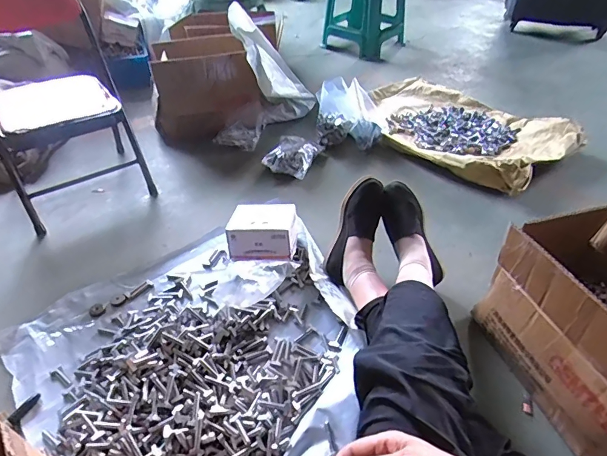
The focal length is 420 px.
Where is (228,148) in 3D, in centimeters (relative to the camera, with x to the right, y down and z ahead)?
(-26.0, -27.7, 144.4)

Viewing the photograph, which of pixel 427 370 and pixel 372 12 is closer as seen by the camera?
pixel 427 370

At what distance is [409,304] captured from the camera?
0.679m

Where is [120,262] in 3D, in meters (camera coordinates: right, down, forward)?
(-0.451, 0.084, 1.025)

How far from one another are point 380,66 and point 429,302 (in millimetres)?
1642

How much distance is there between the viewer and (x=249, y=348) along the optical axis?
0.817 meters

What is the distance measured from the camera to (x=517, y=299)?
74.0 centimetres

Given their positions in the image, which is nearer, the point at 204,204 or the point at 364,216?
the point at 364,216

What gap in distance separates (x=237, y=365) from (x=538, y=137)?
4.035 feet

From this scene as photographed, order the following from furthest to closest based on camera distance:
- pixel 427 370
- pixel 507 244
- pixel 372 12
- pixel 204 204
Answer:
pixel 372 12 > pixel 204 204 > pixel 507 244 > pixel 427 370

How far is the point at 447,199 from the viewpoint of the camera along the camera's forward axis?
47.77 inches

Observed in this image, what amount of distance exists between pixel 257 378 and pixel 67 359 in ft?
1.251

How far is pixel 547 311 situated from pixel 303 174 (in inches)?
30.74

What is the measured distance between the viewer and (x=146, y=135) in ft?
4.899

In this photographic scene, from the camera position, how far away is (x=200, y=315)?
2.803 ft

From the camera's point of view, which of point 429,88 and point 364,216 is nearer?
point 364,216

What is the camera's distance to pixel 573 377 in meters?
0.645

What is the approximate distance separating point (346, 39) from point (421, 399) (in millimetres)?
1978

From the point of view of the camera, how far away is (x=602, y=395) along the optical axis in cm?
60.1

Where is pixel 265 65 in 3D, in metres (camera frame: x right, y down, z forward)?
(-0.125, -0.536, 1.375)

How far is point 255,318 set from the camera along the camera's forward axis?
85.8cm

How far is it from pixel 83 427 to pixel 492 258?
92.7 cm

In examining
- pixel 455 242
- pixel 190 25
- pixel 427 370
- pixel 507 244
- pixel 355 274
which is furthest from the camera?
pixel 190 25
